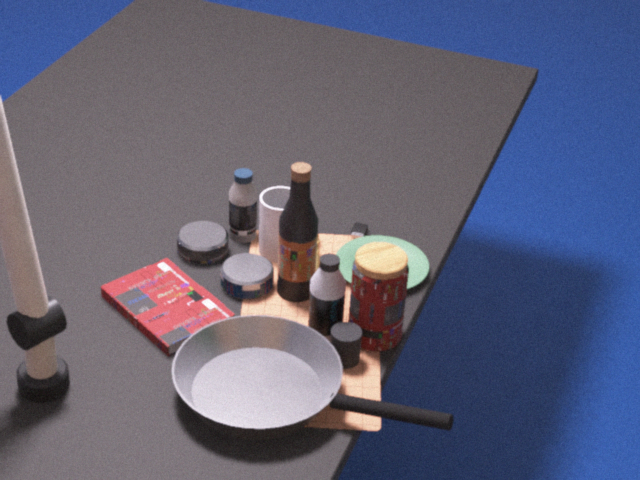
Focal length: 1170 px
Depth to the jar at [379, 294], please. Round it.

around 6 feet

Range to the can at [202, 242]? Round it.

around 6 feet

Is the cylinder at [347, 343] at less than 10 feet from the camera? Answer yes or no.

yes

